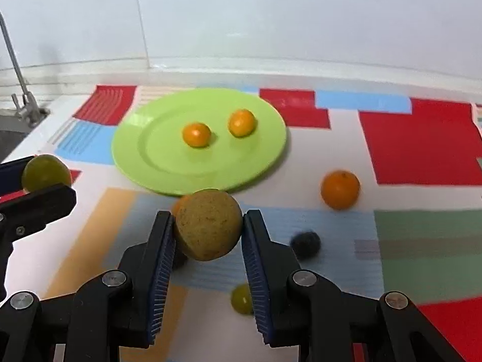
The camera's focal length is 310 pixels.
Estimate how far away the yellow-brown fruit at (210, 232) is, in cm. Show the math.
Physical span: about 2.7 cm
Edge pixels: (202, 189), (215, 259)
Apparent span = sqrt((215 - 202)^2 + (259 - 189)^2) = 71 px
Depth = focal length * physical span / apparent span = 310 * 2.7 / 71 = 11.8 cm
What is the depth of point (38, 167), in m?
0.15
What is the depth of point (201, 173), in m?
0.35
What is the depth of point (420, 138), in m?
0.36
